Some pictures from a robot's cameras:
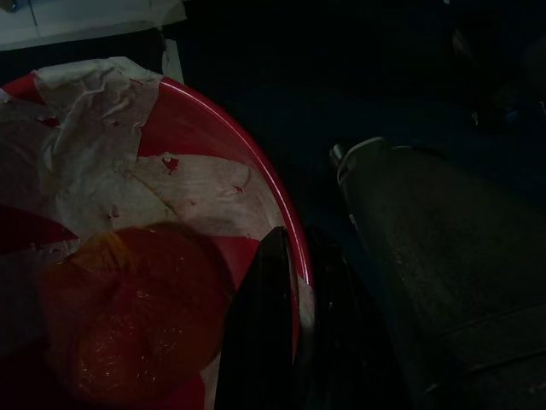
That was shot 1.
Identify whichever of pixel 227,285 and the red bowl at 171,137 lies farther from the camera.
Pixel 227,285
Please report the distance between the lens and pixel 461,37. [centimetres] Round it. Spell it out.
Sixty-two centimetres
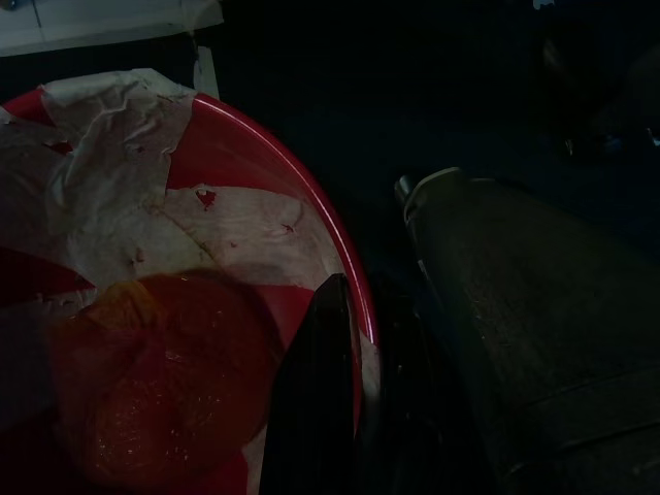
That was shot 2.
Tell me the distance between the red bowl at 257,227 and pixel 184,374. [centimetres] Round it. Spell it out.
Five centimetres
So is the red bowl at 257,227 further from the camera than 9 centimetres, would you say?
Yes
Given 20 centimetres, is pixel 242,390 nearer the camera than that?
Yes
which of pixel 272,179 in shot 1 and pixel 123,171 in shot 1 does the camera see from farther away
Pixel 123,171 in shot 1
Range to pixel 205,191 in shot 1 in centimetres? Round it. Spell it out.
Fourteen centimetres
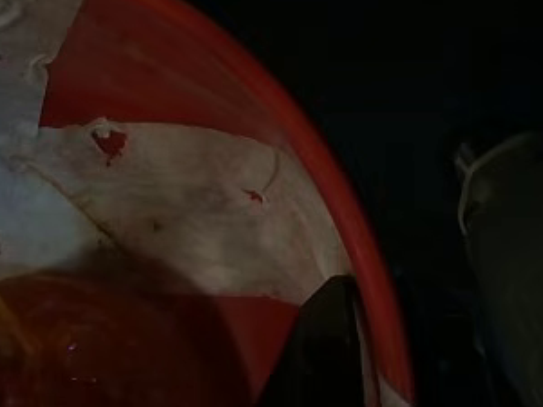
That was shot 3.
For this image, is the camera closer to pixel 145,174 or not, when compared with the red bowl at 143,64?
No
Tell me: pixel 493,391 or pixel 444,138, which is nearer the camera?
Pixel 493,391
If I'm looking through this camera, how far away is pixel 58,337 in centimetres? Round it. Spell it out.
Sixteen centimetres
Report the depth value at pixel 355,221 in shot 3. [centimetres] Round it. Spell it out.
Eight centimetres
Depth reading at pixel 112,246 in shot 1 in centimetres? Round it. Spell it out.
Fourteen centimetres
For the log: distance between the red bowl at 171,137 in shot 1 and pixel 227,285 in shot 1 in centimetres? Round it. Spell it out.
Seven centimetres
